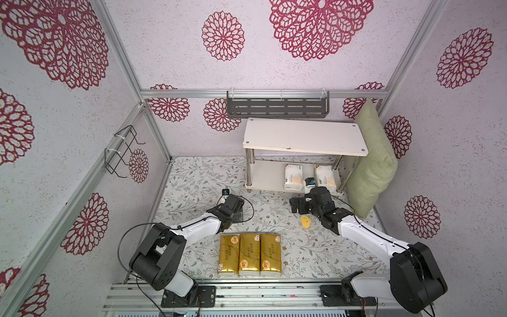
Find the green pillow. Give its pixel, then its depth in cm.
(370, 174), 77.5 cm
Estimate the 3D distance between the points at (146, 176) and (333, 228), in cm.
93.7
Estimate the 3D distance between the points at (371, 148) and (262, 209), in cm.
55.9
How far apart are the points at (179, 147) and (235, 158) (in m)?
0.35
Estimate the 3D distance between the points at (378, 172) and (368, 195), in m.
0.15
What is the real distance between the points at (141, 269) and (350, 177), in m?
0.85
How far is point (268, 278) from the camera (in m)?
0.80
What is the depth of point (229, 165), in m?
1.20
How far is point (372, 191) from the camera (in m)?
0.82
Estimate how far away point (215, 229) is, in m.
0.63
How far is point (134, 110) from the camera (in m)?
0.92
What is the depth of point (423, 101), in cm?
78.2
